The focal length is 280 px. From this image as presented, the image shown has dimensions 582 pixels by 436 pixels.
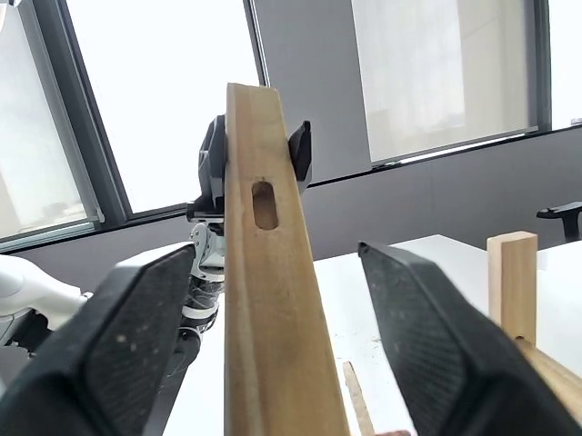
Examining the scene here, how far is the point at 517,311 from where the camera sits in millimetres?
255

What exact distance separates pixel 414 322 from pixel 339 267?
0.80 m

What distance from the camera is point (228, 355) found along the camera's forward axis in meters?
0.08

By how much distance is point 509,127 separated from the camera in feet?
5.19

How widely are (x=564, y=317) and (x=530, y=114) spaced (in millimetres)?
1672

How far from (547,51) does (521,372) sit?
87.39 inches

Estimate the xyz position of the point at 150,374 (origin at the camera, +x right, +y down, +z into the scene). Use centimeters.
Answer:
(-3.6, 3.9, 7.6)

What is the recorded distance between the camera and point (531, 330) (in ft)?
0.85

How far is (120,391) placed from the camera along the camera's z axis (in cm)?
6.4

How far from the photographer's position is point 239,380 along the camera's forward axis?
0.08 m

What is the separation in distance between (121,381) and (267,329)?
3.8cm

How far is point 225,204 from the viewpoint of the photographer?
0.13 meters

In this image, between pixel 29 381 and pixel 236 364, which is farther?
pixel 236 364

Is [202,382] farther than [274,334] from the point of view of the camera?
Yes

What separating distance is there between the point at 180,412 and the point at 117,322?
0.48 meters

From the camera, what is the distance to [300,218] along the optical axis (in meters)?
0.12

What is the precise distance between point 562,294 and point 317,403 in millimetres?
675

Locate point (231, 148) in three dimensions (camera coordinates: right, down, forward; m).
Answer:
(-0.028, -0.048, 0.154)

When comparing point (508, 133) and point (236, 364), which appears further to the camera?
point (508, 133)

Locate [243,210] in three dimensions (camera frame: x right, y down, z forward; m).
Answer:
(-0.018, -0.011, 0.128)

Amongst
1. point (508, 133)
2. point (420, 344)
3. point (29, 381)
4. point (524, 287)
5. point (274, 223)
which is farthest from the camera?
point (508, 133)

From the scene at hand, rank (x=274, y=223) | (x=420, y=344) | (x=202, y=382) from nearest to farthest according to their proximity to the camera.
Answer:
(x=420, y=344), (x=274, y=223), (x=202, y=382)

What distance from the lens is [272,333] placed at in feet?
0.27
